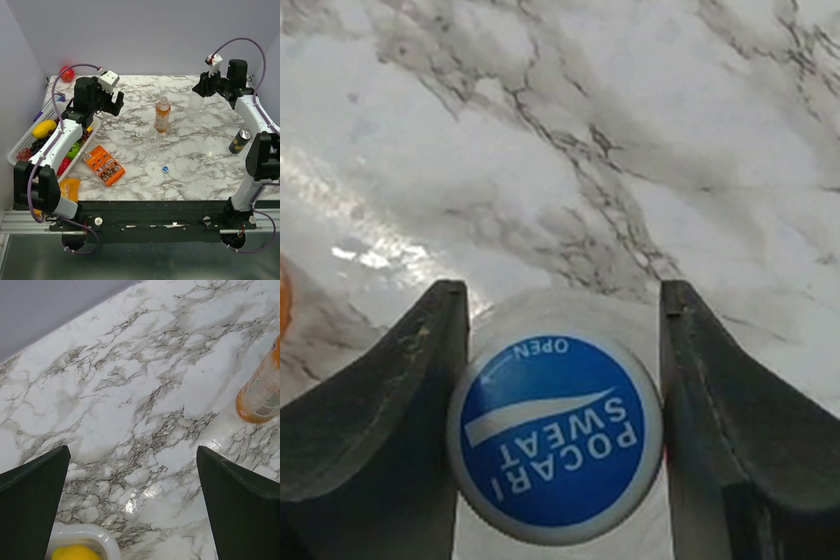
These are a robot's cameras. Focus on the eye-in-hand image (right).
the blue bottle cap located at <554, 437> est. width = 0.028m.
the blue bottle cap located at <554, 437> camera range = 0.117m.
